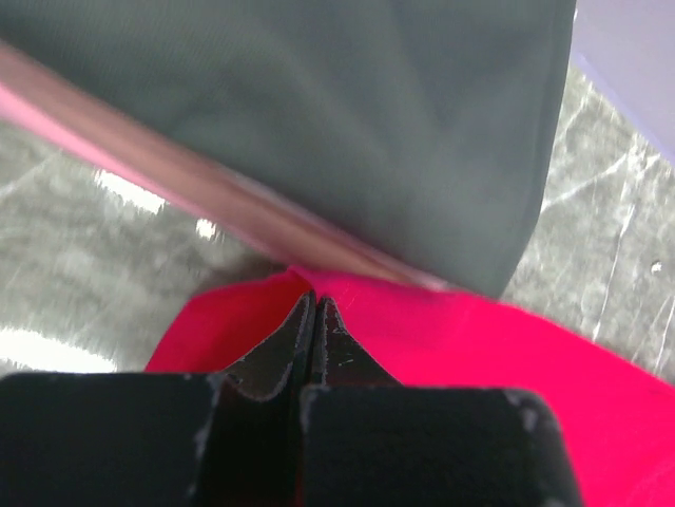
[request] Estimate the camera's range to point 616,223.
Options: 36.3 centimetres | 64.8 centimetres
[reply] 36.3 centimetres
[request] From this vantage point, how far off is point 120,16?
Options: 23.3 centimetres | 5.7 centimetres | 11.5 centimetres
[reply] 11.5 centimetres
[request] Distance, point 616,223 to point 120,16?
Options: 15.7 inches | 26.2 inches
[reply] 15.7 inches
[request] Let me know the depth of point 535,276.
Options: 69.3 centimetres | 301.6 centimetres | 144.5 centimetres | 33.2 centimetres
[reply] 33.2 centimetres
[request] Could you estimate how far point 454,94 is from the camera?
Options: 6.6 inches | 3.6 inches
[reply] 6.6 inches
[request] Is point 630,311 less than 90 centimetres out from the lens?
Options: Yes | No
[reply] Yes
